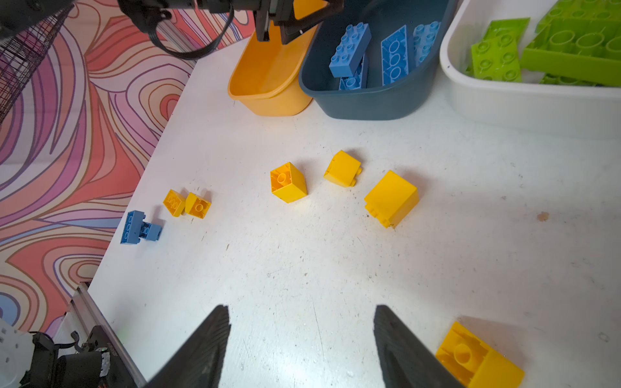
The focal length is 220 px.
From the camera's view, to catch the yellow brick seen at <343, 168> before it topples sideways into the yellow lego seen at <477, 365>, put the support on its right or left side?
A) right
B) left
A
Which direction, left or right, in the image should the yellow lego seen at <477, 365> be carried to place it onto the yellow brick seen at <343, 168>?
A) right
B) left
B
Using a camera frame where z increases straight out from the lens, is the z value of the yellow brick seen at <343, 168> smaller than that of the yellow lego seen at <477, 365>?
A) no
B) yes
A
If this were one lens of a stereo pair, which would show the smaller disparity between left and right images: the yellow brick seen at <343, 168> or the yellow lego seen at <477, 365>?
A) the yellow brick
B) the yellow lego
A
